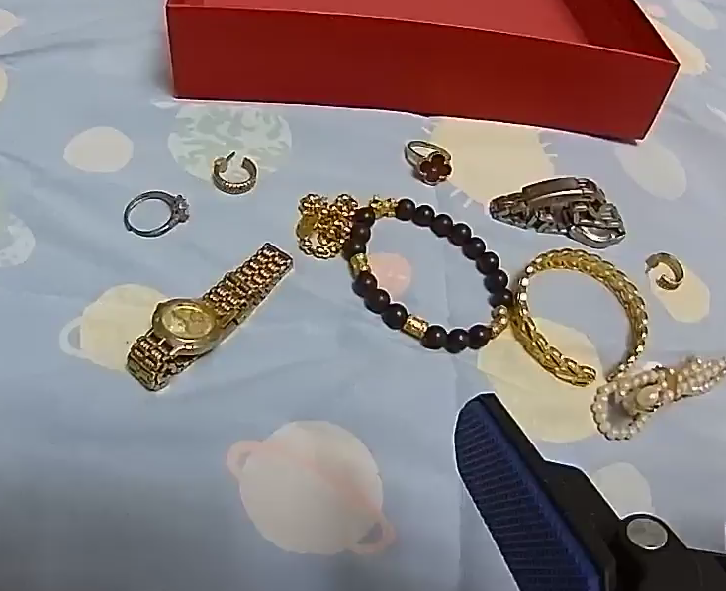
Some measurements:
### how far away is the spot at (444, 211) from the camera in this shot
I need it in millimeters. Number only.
246

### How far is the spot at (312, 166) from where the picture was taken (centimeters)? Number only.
24.6

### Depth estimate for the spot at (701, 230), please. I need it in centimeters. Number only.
27.2

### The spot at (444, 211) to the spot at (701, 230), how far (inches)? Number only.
5.5

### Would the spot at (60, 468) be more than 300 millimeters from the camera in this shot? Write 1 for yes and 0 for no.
0

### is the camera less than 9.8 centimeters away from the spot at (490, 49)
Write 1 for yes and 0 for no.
0

